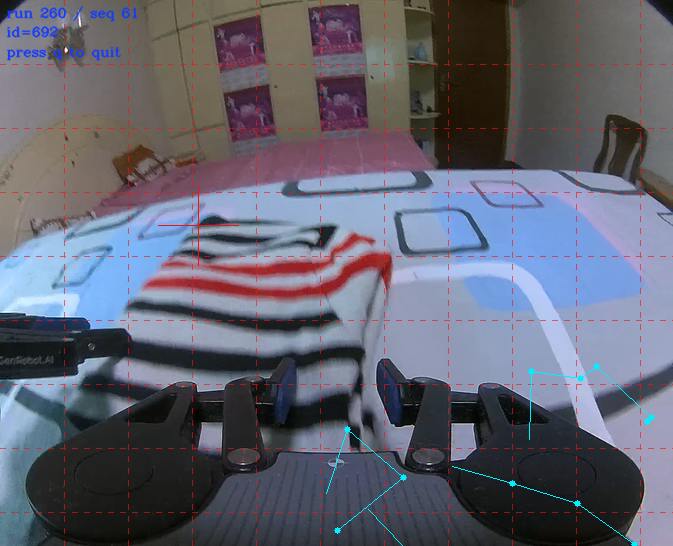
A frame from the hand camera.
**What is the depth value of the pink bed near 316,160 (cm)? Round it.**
around 146 centimetres

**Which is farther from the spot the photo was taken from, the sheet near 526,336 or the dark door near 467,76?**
the dark door

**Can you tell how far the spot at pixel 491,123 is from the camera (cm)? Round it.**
around 258 centimetres

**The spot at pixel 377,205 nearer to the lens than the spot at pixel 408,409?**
nope

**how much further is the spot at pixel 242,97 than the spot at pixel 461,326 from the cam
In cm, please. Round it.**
around 184 centimetres

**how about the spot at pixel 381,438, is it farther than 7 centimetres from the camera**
yep

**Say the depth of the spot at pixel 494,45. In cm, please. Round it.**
around 204 centimetres

